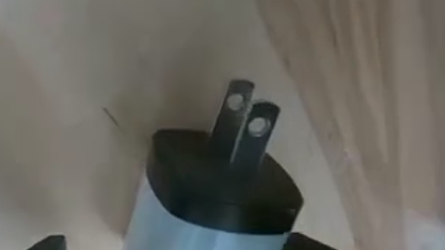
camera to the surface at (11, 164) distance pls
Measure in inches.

3.9 in.

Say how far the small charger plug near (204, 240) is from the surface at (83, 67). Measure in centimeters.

4.4 cm.

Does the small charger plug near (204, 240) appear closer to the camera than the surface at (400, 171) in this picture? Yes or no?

Yes.

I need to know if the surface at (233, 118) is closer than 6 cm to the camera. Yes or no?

No.

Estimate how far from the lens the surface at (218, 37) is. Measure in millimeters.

109 mm.

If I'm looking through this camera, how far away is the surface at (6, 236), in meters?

0.105 m.

